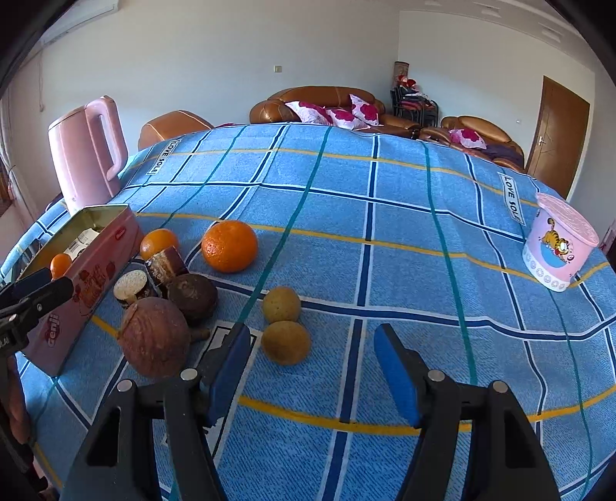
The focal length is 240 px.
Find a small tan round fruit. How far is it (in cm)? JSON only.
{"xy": [285, 341], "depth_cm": 12.5}
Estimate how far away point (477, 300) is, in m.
0.158
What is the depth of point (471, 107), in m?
2.408
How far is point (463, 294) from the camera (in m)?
0.163
